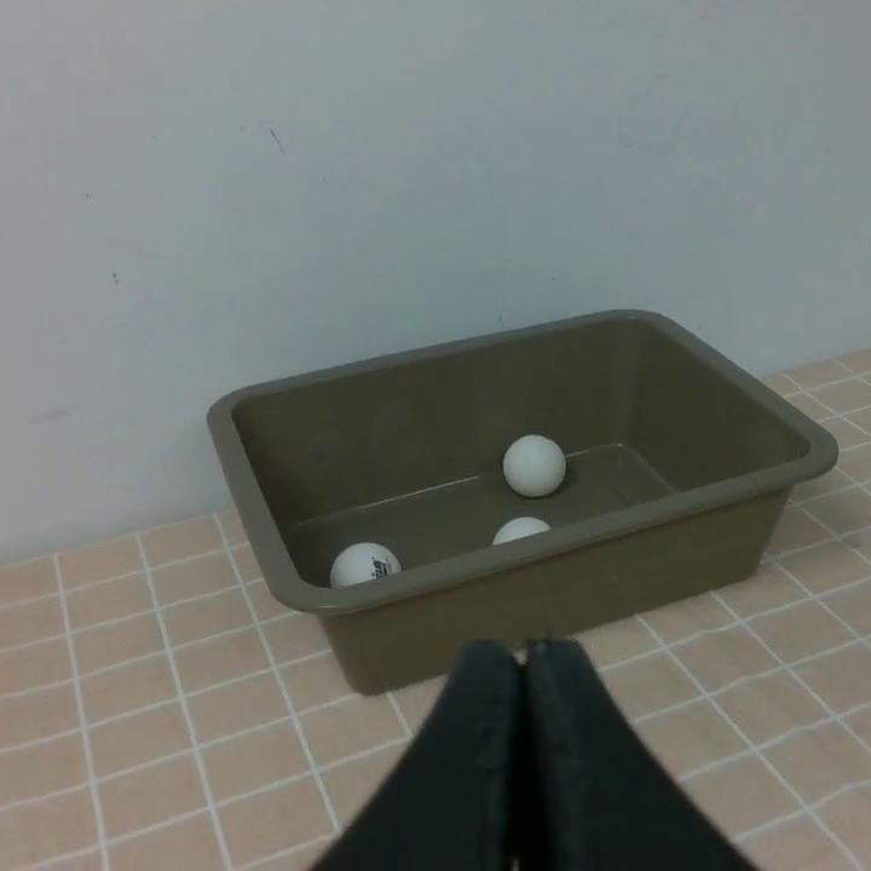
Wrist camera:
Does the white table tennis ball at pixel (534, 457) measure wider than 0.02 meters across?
yes

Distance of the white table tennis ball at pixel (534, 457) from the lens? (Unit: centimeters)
69.6 centimeters

